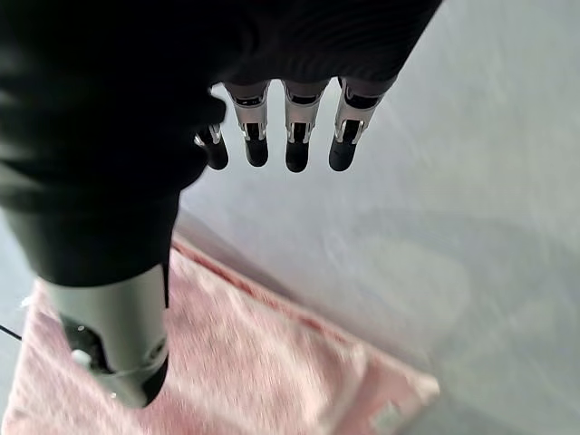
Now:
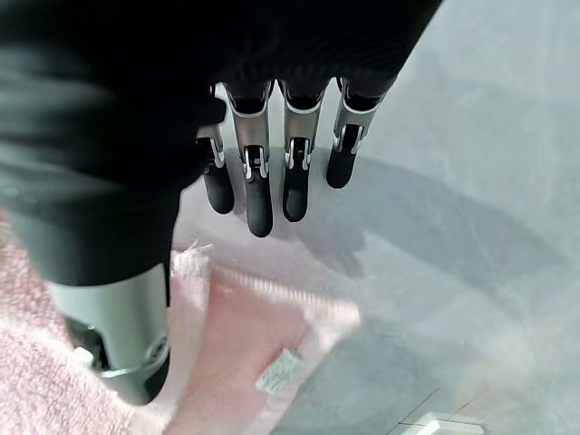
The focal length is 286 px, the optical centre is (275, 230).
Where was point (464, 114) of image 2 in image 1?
[490, 273]
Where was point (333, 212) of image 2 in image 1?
[405, 320]
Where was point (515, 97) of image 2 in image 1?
[524, 266]
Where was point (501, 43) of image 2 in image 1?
[508, 238]
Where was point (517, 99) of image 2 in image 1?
[526, 267]
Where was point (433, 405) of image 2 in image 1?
out of view
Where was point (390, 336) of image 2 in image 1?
[451, 422]
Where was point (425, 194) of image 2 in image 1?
[470, 316]
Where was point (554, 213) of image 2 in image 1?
[574, 340]
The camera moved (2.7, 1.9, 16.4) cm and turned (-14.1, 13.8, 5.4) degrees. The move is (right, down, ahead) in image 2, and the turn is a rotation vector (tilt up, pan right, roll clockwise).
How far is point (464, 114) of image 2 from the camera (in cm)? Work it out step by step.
Match in image 1: (490, 273)
Lens distortion: small
With the camera's turn undone = (490, 273) rotated by (14.1, -13.8, -5.4) degrees = (397, 186)
Shift in y = 186 − 114 = 72 px
Pixels from centre = 186 − 230 = -44 px
Depth = (focal length × move down − pixels from centre × move ahead) ÷ shift = (286 × 1.9 − (-44) × 16.4) ÷ 72 = (543.4 − (-721.6)) ÷ 72 = 1265 ÷ 72 = 17.6 cm
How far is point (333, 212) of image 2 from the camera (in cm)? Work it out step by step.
Match in image 1: (405, 320)
Lens distortion: small
With the camera's turn undone = (405, 320) rotated by (14.1, -13.8, -5.4) degrees = (329, 235)
Shift in y = 235 − 212 = 23 px
Pixels from centre = 235 − 230 = 5 px
Depth = (focal length × move down − pixels from centre × move ahead) ÷ shift = (286 × 1.9 − 5 × 16.4) ÷ 23 = (543.4 − 82) ÷ 23 = 461.4 ÷ 23 = 20.1 cm
